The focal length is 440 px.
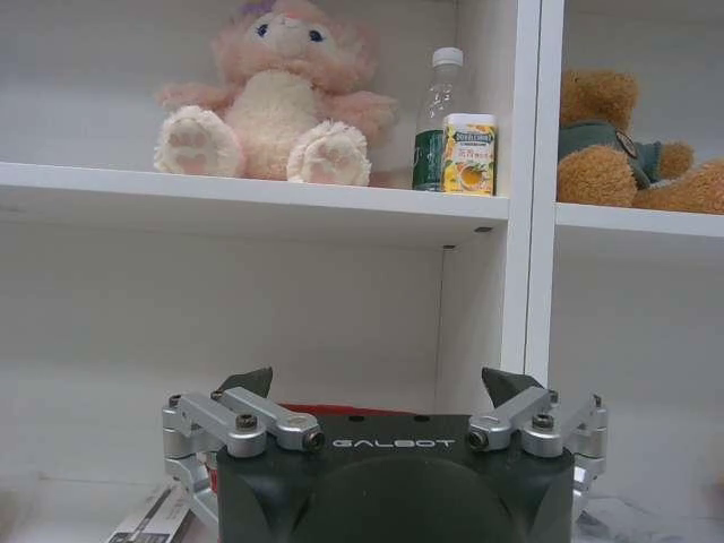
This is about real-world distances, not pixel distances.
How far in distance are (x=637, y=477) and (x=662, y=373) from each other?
0.140 metres

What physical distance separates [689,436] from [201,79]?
796mm

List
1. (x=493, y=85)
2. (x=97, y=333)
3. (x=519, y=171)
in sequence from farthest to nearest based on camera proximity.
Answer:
(x=97, y=333) → (x=493, y=85) → (x=519, y=171)

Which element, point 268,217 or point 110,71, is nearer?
point 268,217

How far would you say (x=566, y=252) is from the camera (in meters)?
0.520

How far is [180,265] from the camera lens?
22.65 inches

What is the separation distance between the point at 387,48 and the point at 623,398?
1.846 feet

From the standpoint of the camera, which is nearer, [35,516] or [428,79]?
[35,516]

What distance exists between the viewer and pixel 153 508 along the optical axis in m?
0.457

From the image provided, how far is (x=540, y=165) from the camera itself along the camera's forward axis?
13.76 inches

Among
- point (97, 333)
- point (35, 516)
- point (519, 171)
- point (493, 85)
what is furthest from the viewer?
point (97, 333)

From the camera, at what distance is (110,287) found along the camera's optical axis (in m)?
0.572

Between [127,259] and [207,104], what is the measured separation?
0.243 m

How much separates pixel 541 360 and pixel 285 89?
1.169 ft

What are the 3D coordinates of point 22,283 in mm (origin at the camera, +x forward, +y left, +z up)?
(569, 435, -11)

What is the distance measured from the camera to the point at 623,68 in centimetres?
59.7

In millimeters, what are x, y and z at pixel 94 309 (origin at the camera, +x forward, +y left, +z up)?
(570, 340, -45)

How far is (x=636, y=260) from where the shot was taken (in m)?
0.539

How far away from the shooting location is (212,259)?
0.576m

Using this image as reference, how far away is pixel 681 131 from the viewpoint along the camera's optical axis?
596mm

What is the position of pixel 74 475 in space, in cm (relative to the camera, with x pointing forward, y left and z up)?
(55.7, 36.0, -25.5)

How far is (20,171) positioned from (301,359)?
356 mm

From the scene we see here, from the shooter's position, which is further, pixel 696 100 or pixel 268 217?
pixel 696 100
